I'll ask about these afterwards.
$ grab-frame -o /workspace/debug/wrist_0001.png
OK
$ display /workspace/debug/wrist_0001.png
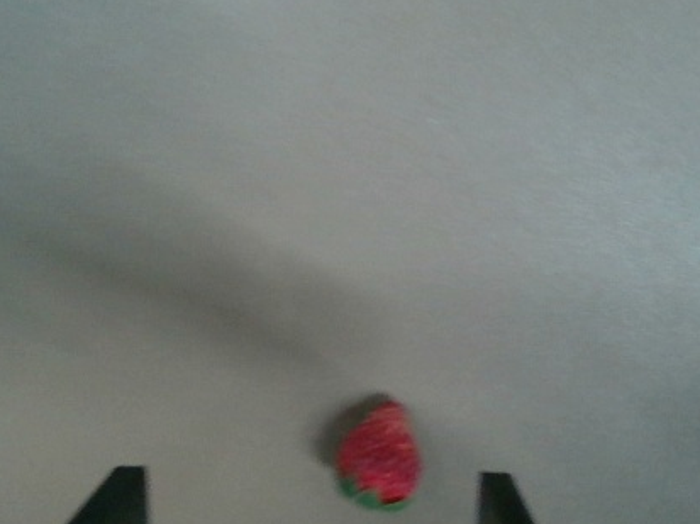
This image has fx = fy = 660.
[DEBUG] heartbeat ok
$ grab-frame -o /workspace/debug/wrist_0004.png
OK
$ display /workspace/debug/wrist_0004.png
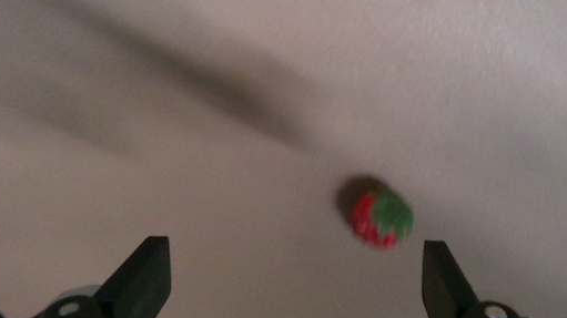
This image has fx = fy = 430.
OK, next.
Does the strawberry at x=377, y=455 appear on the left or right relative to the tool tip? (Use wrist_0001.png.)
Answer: The strawberry at x=377, y=455? right.
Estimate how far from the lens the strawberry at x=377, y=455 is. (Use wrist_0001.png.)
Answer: About 8.9 inches.
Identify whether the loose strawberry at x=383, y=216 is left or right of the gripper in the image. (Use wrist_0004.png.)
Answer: I'd say right.
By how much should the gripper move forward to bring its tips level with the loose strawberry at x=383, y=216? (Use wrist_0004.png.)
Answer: About 2.1 inches along the axis.
